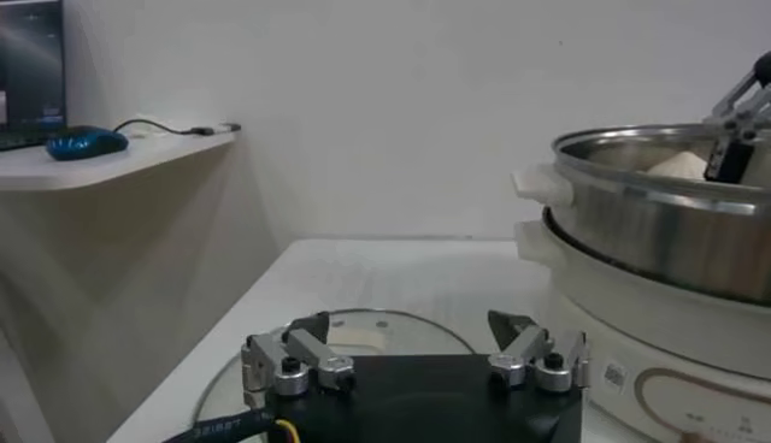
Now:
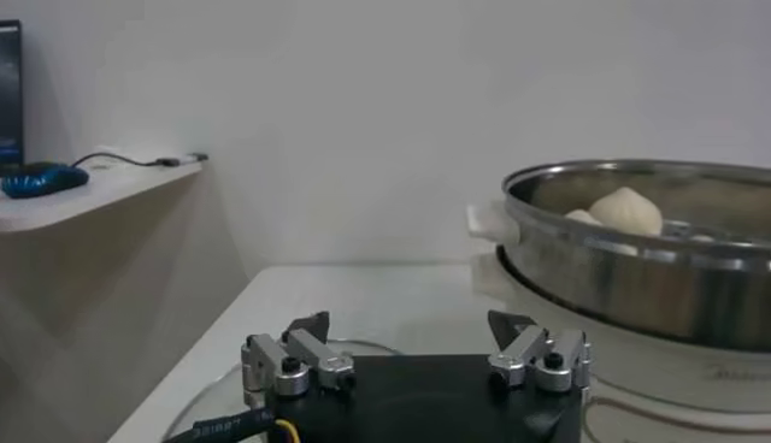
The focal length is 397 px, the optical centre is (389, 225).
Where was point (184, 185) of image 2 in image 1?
[219, 154]
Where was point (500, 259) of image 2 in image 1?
[548, 224]
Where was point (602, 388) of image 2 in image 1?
[662, 357]
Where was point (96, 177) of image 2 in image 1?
[135, 143]
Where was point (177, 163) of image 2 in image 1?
[211, 132]
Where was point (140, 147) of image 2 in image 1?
[175, 117]
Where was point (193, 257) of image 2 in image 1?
[226, 227]
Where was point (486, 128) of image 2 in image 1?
[526, 95]
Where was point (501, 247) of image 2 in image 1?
[548, 213]
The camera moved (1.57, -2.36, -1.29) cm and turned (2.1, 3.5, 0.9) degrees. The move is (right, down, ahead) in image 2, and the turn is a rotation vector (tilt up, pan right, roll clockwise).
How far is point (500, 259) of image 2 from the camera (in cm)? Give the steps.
Same point in image 1: (548, 224)
Lens distortion: small
Corrected for the turn = (548, 224) rotated by (-2.1, -3.5, -0.9) degrees = (521, 236)
Disparity in y = 236 − 259 = -23 px
Pixels from centre = 236 − 225 = 11 px
Depth = (focal length × move down − pixels from centre × move ahead) ÷ disparity = (397 × (-2.36) − 11 × (-1.29)) ÷ (-23) = (-936.92 − (-14.19)) ÷ (-23) = -922.73 ÷ (-23) = 40.1 cm
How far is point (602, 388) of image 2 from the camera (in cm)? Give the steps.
Same point in image 1: (662, 357)
Lens distortion: small
Corrected for the turn = (662, 357) rotated by (-2.1, -3.5, -0.9) degrees = (633, 364)
Disparity in x = 633 − 602 = 31 px
Pixels from centre = 633 − 389 = 244 px
Depth = (focal length × move right − pixels from centre × move ahead) ÷ disparity = (397 × 1.57 − 244 × (-1.29)) ÷ 31 = (623.29 − (-314.76)) ÷ 31 = 938.05 ÷ 31 = 30.3 cm
